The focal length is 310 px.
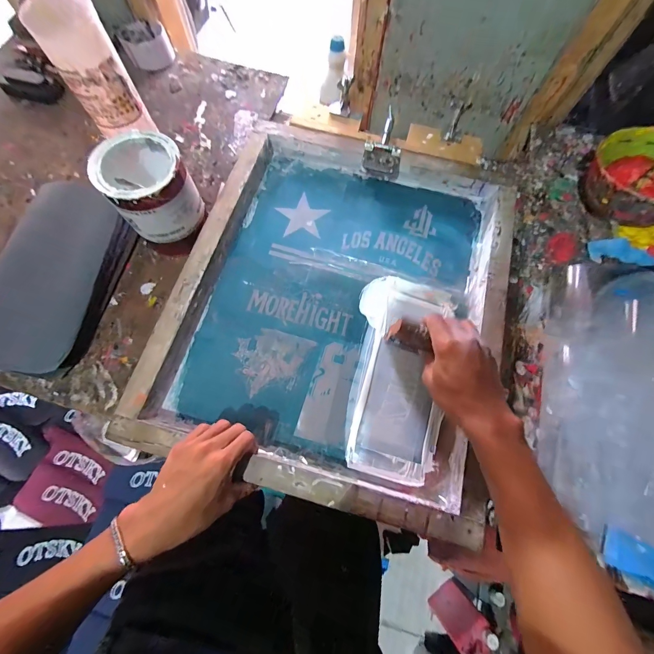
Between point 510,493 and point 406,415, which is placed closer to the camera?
point 510,493

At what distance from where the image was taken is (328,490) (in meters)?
0.361

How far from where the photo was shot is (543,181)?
56.1cm

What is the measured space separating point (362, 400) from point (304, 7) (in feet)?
7.602

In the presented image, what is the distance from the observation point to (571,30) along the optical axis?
0.476 m

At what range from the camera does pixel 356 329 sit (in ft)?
1.532

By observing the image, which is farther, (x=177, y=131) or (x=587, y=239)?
(x=177, y=131)

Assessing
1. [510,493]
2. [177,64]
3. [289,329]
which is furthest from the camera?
[177,64]

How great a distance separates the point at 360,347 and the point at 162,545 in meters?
0.316

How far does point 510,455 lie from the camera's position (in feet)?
0.928

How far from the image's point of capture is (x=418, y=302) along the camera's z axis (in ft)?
1.579

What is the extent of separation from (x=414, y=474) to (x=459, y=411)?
0.139 meters

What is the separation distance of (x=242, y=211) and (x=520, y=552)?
56.2 centimetres

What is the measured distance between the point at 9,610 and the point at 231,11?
225.0cm

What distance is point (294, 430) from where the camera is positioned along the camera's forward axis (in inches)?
16.39

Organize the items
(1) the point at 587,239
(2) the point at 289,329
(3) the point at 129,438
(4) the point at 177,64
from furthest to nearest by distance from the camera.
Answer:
(4) the point at 177,64, (1) the point at 587,239, (2) the point at 289,329, (3) the point at 129,438

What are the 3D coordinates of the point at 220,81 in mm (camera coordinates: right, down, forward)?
(-216, -497, 624)

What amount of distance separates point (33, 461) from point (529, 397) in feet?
4.288

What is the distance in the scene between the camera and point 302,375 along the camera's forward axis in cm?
44.1

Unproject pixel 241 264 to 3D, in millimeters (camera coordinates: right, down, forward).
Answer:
(-136, -100, 495)

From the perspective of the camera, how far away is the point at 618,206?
0.466 metres

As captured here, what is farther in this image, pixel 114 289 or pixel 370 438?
pixel 114 289

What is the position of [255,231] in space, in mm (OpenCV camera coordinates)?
(-121, -159, 517)
